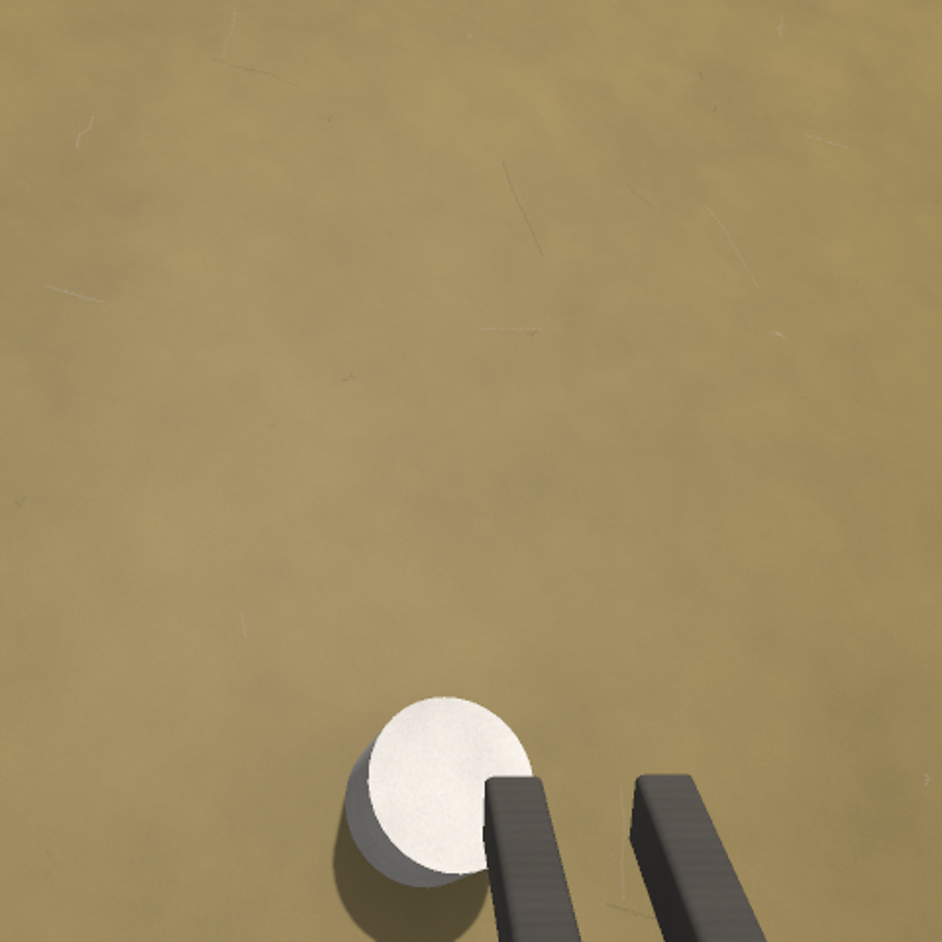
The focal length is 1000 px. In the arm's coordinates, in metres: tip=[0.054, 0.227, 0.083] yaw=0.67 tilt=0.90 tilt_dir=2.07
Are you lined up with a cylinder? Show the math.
Cylinder: pixel (430, 789)
Where the gripper would land if lowered vertically: (384, 897)
Error right in the image ≈ 0.006 m
Error up in the image ≈ 0.022 m
Image right, in the arm's axes = (cos(yaw), sin(yaw)) = (cos(0.67), sin(0.67)) = (0.784, 0.621)
Image up, in the arm's axes = (-sin(yaw), cos(yaw)) = (-0.621, 0.784)
Move = error right × image right + error up × image up = 0.006 × (0.784, 0.621) + 0.022 × (-0.621, 0.784) = (-0.009, 0.021) m
Target = tip + move = (0.054, 0.227) + (-0.009, 0.021) = (0.045, 0.248) m
Length of the move = √((-0.009)² + 0.021²) = 0.023 m
Lined up (within 0.02 m)? 0.023 ≥ 0.02, so no
